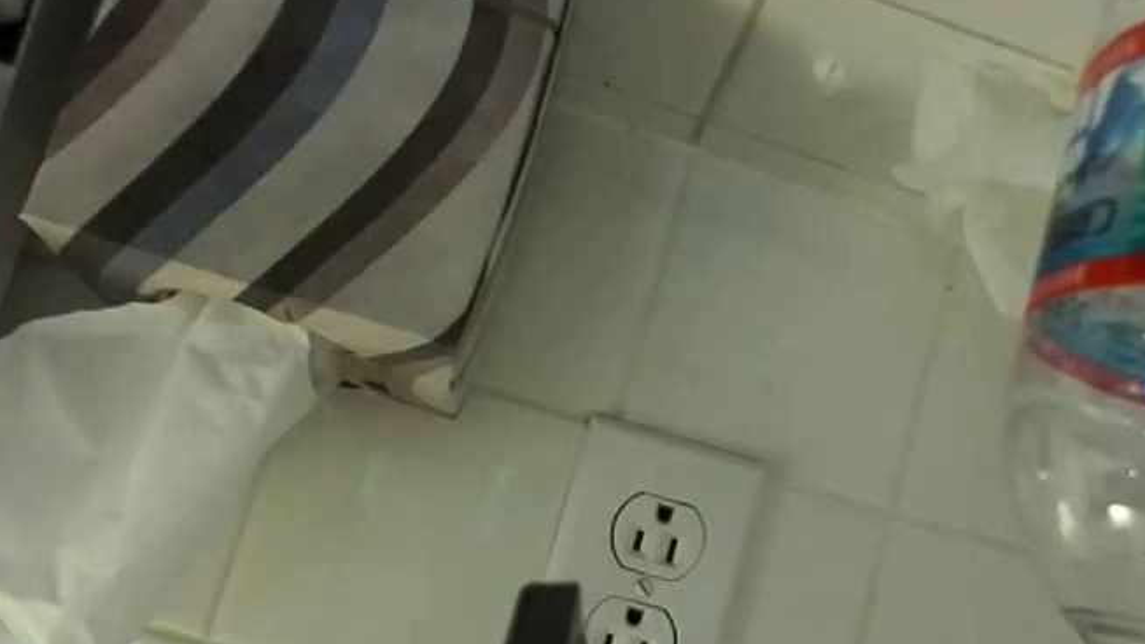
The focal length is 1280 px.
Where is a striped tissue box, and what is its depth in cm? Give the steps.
Pixel: (302, 116)
Edges: (97, 22), (522, 163)
Apparent size = √((522 - 97)² + (163 - 22)²) = 448 px
Real size ≈ 11.7 cm
Distance = focal length × real size / apparent size = 1280 × 11.7 / 448 = 33.4 cm
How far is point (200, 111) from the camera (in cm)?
34.1
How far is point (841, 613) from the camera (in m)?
0.47
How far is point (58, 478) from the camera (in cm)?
36.4
